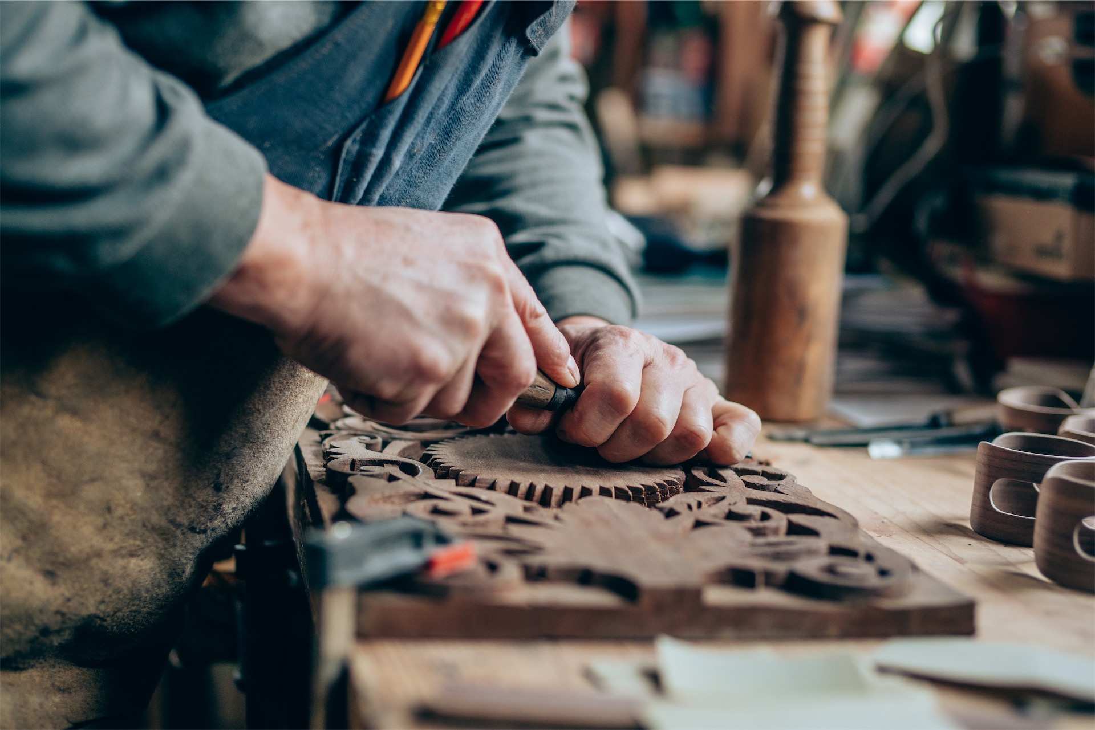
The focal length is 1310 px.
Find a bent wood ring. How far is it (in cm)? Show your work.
Pixel: (1034, 408)
Opposite edges: (997, 410), (1079, 407)
Apparent size = √((1079 − 997)² + (410 − 407)²) = 82 px
Real size ≈ 6.4 cm
Depth = focal length × real size / apparent size = 1310 × 6.4 / 82 = 102.2 cm
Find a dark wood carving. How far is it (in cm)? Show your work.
Pixel: (623, 546)
Opposite edges: (305, 508), (968, 601)
Apparent size = √((968 − 305)² + (601 − 508)²) = 669 px
Real size ≈ 36.5 cm
Depth = focal length × real size / apparent size = 1310 × 36.5 / 669 = 71.5 cm
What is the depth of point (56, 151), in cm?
66.1
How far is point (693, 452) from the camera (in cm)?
87.6
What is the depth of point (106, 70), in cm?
67.8
